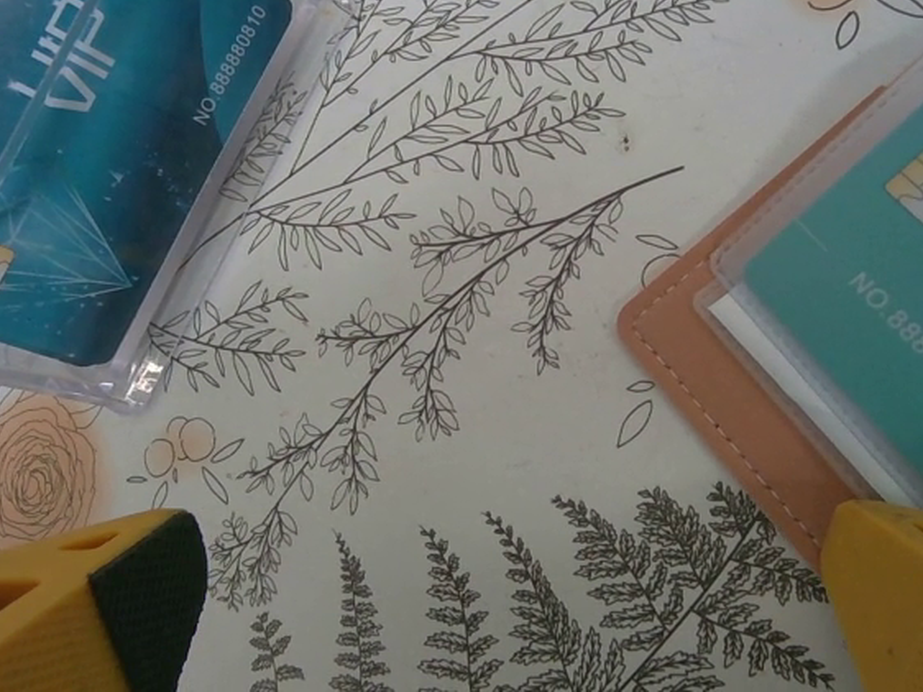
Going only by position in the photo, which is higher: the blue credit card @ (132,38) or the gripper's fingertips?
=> the blue credit card @ (132,38)
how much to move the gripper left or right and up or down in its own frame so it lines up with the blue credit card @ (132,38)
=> left 7.3 centimeters / up 6.4 centimeters
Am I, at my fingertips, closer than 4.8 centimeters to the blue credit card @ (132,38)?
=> no
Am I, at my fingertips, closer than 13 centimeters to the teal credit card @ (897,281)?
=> yes
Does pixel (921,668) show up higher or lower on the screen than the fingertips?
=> lower
